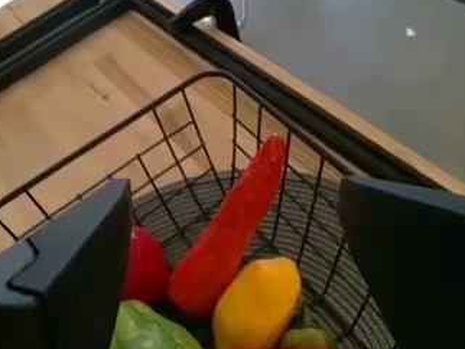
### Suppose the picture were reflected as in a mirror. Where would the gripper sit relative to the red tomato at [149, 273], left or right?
left

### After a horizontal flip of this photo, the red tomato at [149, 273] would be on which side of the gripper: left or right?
right

